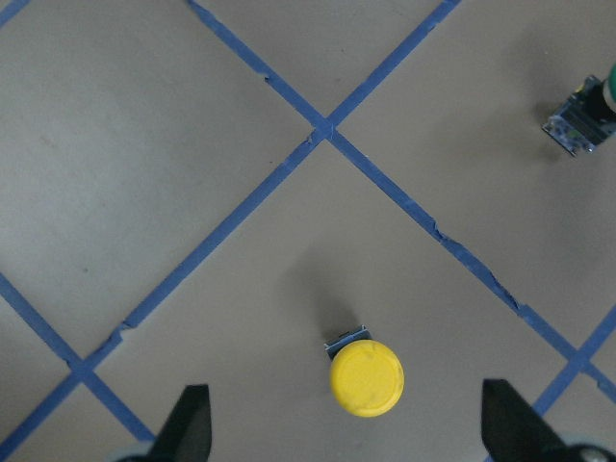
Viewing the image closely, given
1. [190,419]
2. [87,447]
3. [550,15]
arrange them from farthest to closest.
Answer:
[550,15] > [87,447] > [190,419]

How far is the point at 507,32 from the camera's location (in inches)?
13.18

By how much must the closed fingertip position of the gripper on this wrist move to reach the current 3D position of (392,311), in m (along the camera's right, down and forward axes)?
(0.044, -0.002, 0.151)

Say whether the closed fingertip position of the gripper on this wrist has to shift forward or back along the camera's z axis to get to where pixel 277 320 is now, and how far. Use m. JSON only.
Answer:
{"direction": "forward", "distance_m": 0.151}

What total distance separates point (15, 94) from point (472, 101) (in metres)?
0.342

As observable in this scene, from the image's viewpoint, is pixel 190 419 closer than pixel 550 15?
Yes

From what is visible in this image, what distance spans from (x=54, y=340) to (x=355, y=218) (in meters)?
0.229

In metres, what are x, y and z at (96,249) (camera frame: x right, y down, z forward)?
(-0.155, 0.015, 0.319)

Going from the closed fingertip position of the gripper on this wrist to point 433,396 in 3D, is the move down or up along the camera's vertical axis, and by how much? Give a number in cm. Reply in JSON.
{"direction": "down", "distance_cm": 5.4}

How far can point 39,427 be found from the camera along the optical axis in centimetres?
30.5

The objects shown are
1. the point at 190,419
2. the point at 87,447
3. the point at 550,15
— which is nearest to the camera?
the point at 190,419

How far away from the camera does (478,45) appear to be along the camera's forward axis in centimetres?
33.4

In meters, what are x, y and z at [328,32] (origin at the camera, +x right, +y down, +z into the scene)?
(0.011, -0.149, 0.337)

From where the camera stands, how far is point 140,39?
338 millimetres

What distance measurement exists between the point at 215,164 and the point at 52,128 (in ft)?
0.412

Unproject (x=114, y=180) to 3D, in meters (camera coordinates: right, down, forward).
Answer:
(-0.146, -0.035, 0.325)

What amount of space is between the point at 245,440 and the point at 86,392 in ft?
0.379

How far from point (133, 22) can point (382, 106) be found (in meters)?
0.201

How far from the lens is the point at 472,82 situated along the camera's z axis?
1.083 feet

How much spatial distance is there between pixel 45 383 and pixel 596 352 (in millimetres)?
381

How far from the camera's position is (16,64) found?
33.7cm

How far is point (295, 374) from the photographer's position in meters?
0.306

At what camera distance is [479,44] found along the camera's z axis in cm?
33.4

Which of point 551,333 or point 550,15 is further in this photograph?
point 550,15

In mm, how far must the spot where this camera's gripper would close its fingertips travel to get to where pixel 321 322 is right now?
151

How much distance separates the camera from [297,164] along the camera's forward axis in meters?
0.324

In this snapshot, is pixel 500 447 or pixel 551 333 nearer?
pixel 500 447
